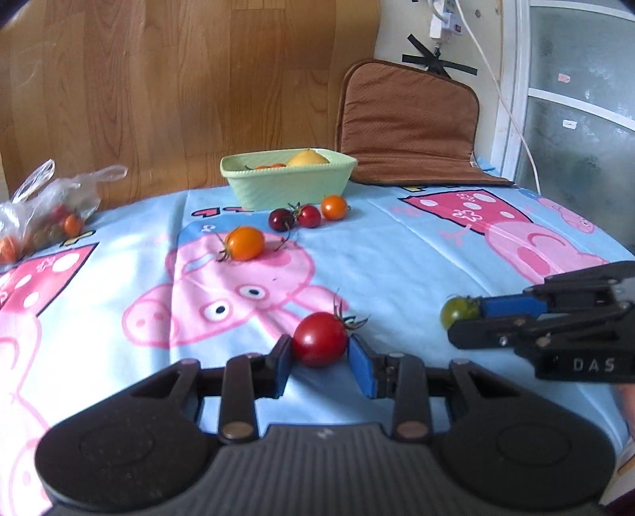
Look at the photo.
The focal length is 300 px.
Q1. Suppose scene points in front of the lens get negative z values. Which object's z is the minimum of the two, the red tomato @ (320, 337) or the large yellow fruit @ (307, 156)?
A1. The large yellow fruit.

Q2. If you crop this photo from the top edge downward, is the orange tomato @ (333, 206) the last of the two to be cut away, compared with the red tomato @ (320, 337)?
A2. No.

